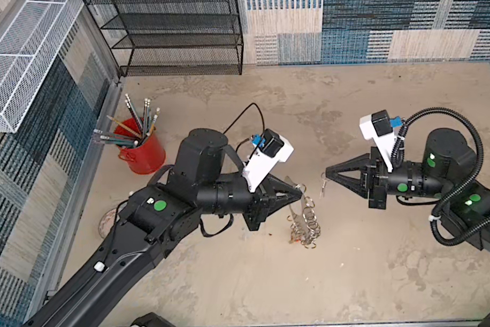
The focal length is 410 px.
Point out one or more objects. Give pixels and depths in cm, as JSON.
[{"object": "black wire mesh shelf", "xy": [179, 14], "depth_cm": 111.5}, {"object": "red pencil cup", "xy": [142, 148], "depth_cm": 91.9}]
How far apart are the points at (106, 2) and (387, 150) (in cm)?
85.2
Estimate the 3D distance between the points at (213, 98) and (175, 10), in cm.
26.2
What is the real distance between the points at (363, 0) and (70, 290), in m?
0.928
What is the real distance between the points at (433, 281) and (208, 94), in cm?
74.5
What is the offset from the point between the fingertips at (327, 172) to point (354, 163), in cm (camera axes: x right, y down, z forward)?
4.4, -1.8, -2.0
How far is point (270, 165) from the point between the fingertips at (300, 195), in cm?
10.6
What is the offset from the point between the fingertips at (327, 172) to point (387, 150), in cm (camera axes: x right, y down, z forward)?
9.3, -4.2, -4.5
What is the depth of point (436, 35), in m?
1.204
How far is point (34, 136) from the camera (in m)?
0.885
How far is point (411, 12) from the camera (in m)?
1.137
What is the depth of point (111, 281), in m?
0.459
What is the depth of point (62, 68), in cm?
100.0
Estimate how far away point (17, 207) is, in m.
0.831
